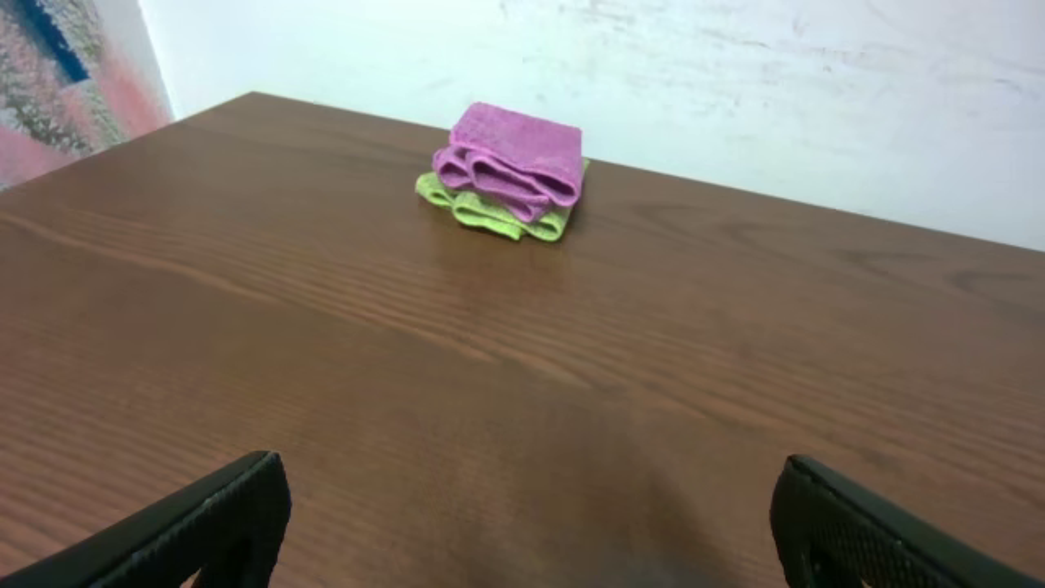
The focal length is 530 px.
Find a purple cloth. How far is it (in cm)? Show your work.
Location: (513, 160)
Opposite edges: (446, 147), (580, 182)
Size in the image = sqrt((580 - 446)^2 + (182 - 147)^2) = 138 px
Actual size ≈ 10.9 cm
Distance = focal length * actual size / size in the image = 530 * 10.9 / 138 = 41.9 cm
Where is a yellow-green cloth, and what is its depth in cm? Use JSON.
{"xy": [477, 211], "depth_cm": 44.2}
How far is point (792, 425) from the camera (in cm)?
32.0
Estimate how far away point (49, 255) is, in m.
0.382
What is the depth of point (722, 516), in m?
0.267
